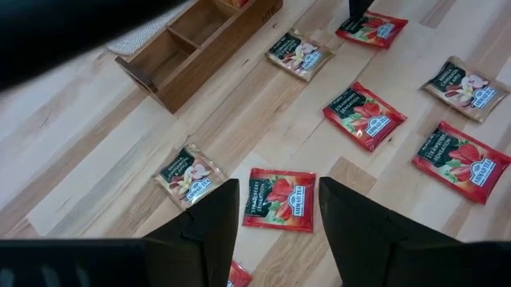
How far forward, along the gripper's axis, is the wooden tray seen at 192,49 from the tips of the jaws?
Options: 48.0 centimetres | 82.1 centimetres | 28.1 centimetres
28.1 centimetres
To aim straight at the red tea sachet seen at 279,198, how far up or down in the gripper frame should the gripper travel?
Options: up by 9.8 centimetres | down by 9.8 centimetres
down by 9.8 centimetres
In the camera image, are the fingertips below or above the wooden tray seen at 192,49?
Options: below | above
below
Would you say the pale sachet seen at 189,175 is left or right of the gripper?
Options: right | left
left
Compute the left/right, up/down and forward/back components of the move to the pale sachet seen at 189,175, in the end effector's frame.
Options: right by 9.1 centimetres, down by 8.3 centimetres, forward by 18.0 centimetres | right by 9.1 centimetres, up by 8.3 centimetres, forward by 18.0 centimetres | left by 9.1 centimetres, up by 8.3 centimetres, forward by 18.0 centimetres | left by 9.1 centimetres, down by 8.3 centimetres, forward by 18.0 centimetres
left by 9.1 centimetres, down by 8.3 centimetres, forward by 18.0 centimetres
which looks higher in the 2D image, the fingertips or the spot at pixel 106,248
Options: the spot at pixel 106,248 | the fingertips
the fingertips
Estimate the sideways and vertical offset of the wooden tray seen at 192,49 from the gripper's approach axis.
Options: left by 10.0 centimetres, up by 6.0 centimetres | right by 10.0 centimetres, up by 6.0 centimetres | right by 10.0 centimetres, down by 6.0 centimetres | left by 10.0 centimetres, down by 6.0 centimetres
left by 10.0 centimetres, up by 6.0 centimetres
